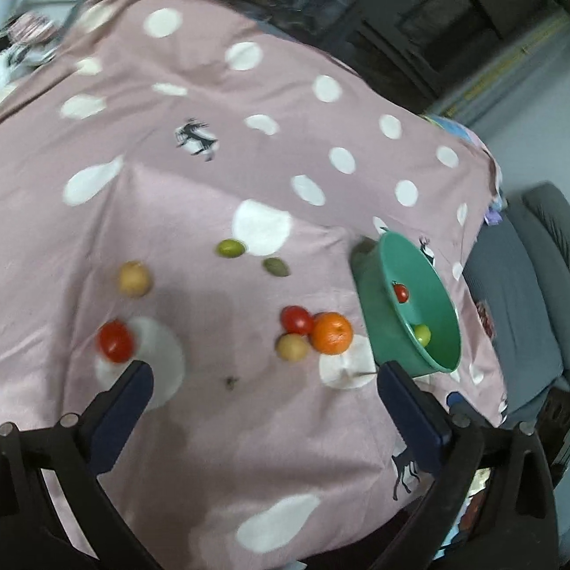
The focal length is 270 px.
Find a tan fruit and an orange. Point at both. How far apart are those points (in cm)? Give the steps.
Tan fruit: pixel (292, 347), depth ≈ 23.4 cm
Orange: pixel (331, 333), depth ≈ 25.2 cm
Gap in the image plane ≈ 4.1 cm
Depth gap = 25.2 - 23.4 = 1.8 cm
Distance = sqrt(gap in the image plane^2 + depth gap^2) = sqrt(4.1^2 + 1.8^2) = 4.5 cm
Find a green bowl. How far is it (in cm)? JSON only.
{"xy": [381, 280], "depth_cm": 27.3}
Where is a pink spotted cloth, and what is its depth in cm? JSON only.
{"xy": [48, 210], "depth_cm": 17.7}
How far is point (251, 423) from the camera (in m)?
0.196
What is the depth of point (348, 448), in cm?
20.4
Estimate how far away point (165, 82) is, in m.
0.380
